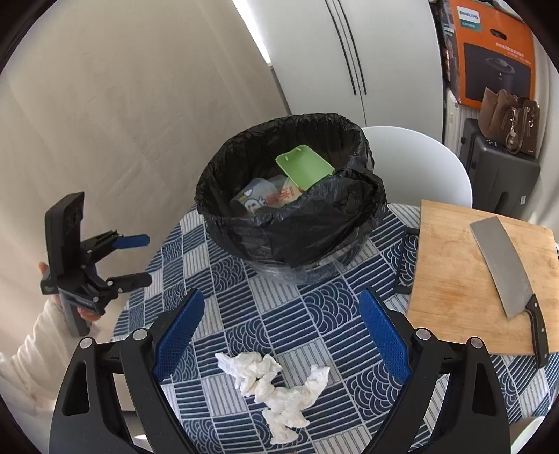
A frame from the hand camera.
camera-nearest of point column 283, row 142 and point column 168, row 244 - Point column 283, row 142.
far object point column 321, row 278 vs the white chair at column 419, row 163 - The white chair at column 419, row 163.
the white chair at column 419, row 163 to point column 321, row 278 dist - 0.345 meters.
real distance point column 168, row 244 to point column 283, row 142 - 0.418 meters.
